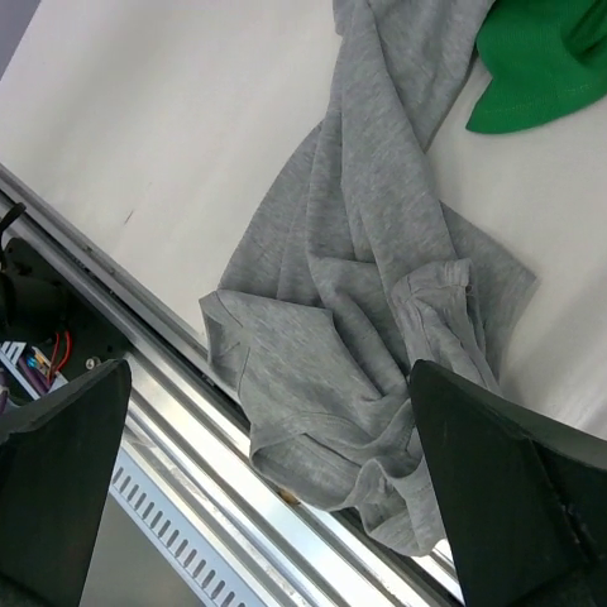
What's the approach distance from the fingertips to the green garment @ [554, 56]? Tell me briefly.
8.8 in in the pointing direction.
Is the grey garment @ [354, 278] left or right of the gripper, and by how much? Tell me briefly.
Probably 2.3 in right.
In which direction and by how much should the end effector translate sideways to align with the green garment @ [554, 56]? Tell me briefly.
From here, 6.7 in right.
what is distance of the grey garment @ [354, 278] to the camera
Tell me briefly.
Close to 13.5 in.
